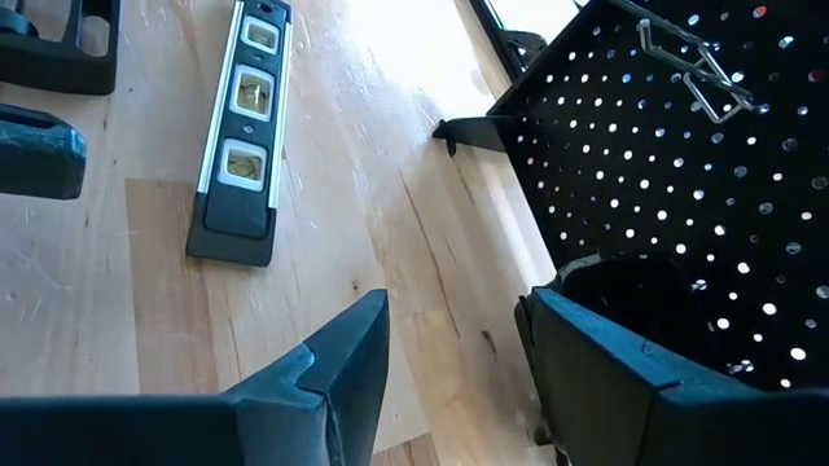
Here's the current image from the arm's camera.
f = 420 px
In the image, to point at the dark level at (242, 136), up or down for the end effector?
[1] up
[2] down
[1]
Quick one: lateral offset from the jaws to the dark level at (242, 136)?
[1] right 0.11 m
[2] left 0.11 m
[2]
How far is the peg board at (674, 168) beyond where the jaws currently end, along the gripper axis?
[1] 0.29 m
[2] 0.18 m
[2]
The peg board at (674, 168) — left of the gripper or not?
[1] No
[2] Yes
[1]
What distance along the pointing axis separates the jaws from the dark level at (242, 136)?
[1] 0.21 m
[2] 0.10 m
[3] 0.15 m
[3]
